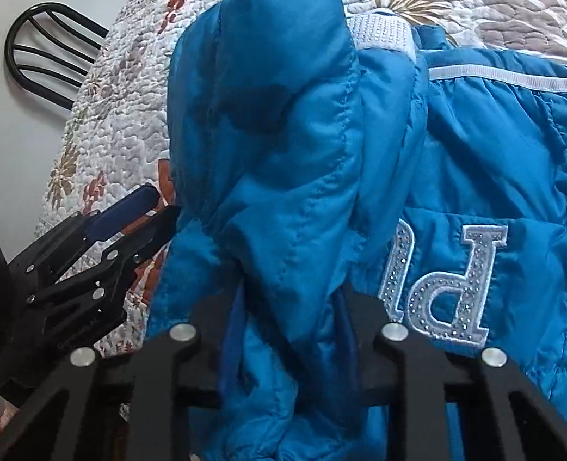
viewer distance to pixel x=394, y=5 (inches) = 9
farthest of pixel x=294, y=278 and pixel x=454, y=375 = pixel x=294, y=278
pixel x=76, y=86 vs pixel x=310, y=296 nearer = pixel x=310, y=296
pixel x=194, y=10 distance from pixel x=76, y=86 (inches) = 35
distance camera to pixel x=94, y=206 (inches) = 16
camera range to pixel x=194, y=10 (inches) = 15
